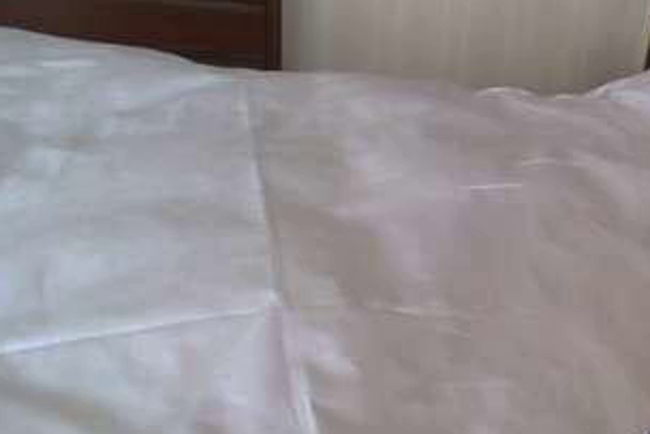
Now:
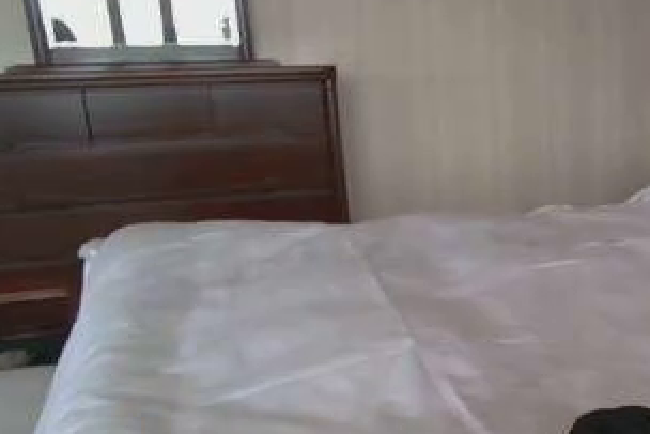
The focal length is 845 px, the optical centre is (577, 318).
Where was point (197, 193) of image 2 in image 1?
out of view
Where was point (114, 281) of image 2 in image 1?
out of view
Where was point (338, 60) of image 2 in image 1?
out of view
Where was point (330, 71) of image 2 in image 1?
out of view
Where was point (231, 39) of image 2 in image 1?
out of view
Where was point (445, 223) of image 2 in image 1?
[371, 97]
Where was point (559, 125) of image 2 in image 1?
out of view
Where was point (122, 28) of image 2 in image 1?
out of view
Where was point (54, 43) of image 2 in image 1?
out of view
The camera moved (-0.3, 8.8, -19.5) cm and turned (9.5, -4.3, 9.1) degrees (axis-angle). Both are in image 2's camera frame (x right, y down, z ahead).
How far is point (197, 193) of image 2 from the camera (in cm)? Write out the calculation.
Match in image 1: out of view, so can't triangulate
Depth by eye ≈ 272.6 cm
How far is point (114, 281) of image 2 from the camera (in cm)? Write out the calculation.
Match in image 1: out of view, so can't triangulate
Depth by eye ≈ 112.1 cm
